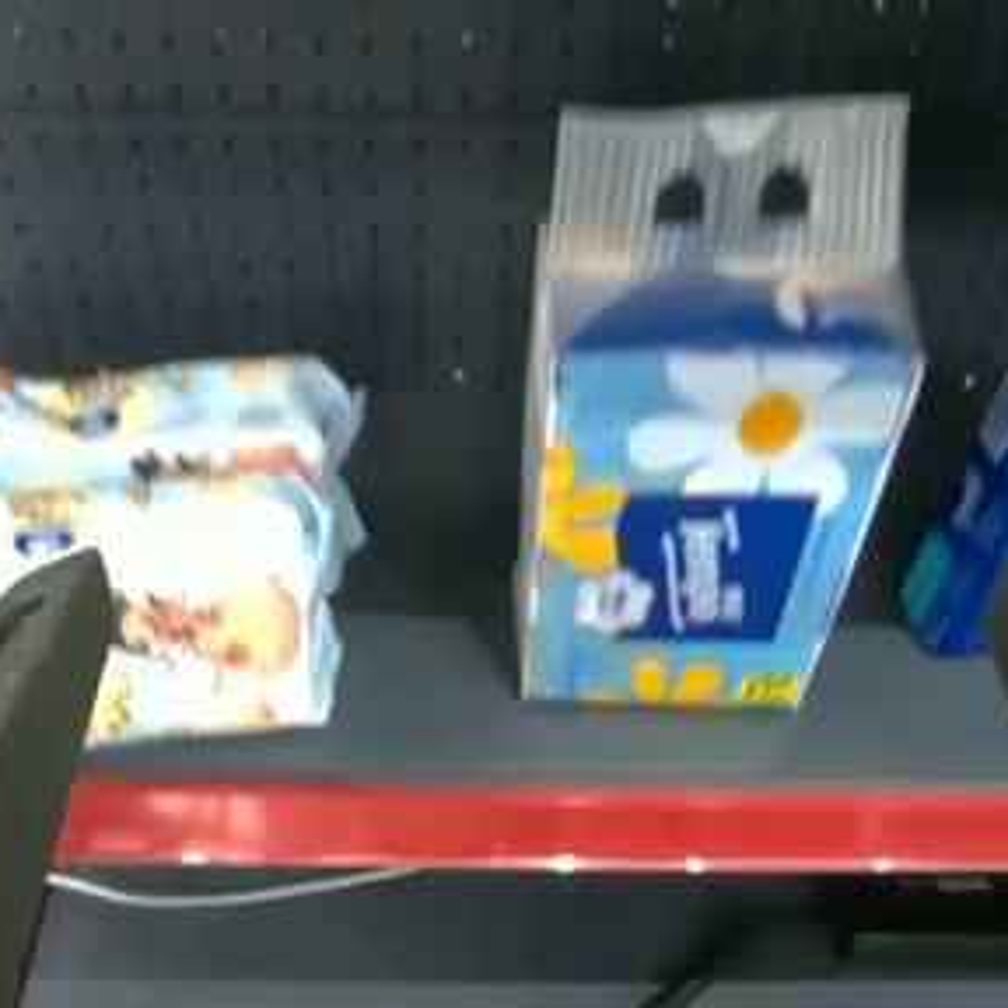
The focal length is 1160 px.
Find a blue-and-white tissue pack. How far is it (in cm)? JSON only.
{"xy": [722, 418], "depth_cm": 42.6}
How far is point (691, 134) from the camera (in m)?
0.405
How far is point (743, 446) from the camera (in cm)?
43.5
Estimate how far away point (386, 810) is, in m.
0.529
